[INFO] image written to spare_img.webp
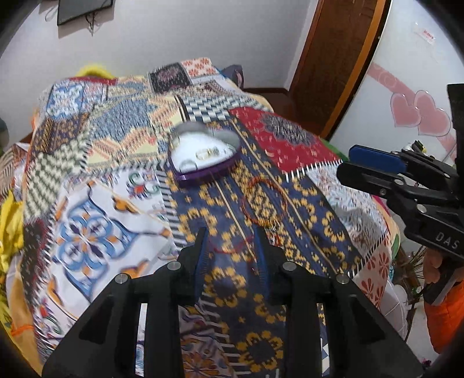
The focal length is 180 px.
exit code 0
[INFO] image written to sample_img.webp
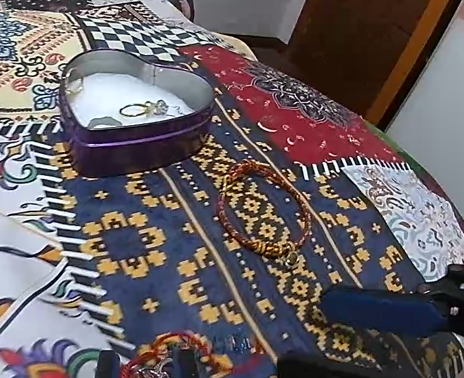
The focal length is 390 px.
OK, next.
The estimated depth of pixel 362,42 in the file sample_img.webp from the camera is 182.3 centimetres.
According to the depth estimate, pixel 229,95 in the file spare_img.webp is 50.8 centimetres from the camera.
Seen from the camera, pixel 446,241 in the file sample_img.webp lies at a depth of 26.2 centimetres.
